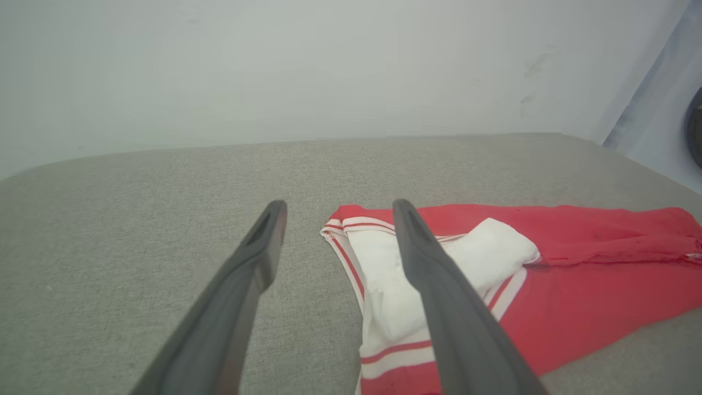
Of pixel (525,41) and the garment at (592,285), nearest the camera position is the garment at (592,285).
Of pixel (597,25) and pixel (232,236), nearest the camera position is pixel (232,236).
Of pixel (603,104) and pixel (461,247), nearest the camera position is pixel (461,247).
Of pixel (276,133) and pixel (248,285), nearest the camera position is pixel (248,285).
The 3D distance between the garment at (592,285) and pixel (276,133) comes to 56.6 cm.
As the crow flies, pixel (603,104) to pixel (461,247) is 113.6 cm.
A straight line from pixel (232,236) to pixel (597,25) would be 106.7 cm long.
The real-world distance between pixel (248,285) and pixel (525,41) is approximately 88.0 cm.
